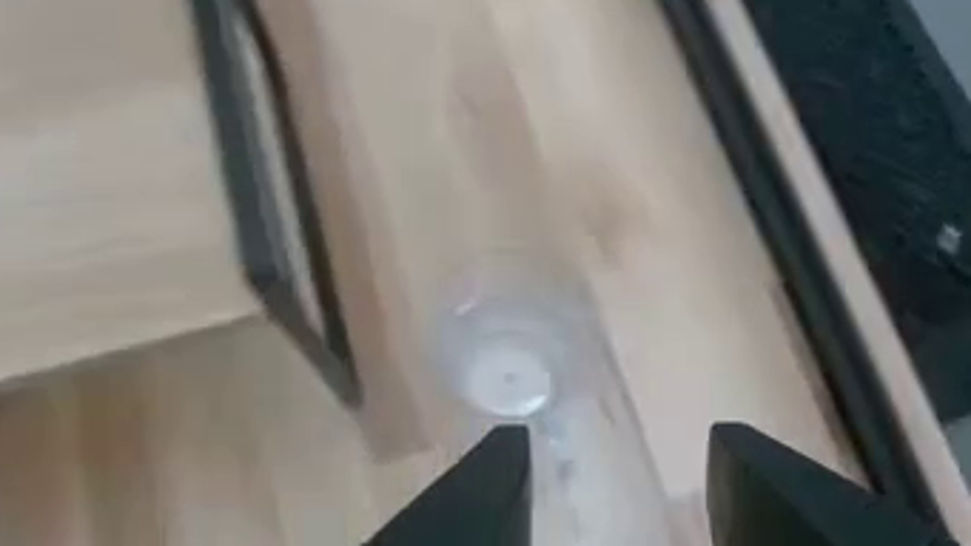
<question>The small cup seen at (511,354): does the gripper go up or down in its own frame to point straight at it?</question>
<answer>Down.</answer>
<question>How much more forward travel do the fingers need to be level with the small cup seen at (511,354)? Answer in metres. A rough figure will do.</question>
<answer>0.33 m.</answer>
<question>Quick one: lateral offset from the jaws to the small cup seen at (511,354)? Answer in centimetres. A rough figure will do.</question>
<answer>Left 2 cm.</answer>
